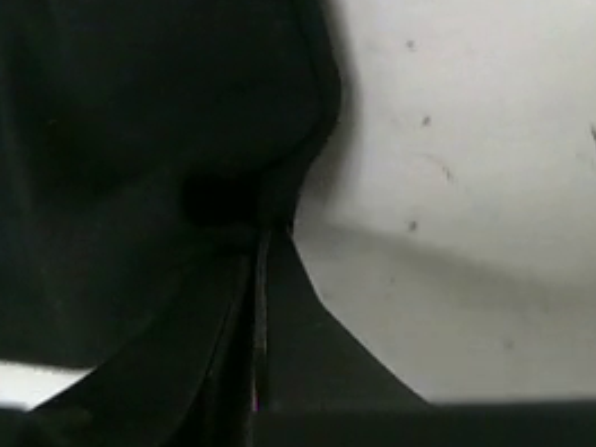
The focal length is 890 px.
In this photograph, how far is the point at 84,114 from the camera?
189 mm

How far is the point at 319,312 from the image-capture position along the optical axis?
0.106 meters

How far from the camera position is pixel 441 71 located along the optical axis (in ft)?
0.448

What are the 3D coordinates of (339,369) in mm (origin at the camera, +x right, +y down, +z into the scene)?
(4, 14, 89)

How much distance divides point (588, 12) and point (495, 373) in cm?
5.8

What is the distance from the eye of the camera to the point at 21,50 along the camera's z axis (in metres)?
0.204

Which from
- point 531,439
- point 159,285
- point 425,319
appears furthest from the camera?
point 159,285

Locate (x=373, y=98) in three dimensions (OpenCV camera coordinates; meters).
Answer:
(0.013, -0.021, 0.147)

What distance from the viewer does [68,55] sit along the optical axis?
0.187 m

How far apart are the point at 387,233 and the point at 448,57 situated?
33 mm

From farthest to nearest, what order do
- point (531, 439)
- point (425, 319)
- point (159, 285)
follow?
point (159, 285) → point (425, 319) → point (531, 439)

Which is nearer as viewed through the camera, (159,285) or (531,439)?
(531,439)

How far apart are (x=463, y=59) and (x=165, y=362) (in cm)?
6.9

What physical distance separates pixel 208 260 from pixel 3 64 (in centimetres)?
10.7

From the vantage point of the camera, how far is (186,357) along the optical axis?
93mm

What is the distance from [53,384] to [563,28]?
0.556 ft

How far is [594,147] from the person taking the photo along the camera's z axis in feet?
0.403

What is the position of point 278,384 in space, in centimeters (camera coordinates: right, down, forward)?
(-0.2, 1.5, 8.6)

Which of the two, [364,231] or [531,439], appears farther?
[364,231]

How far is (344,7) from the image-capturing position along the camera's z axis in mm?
146

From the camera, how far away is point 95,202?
0.185 metres
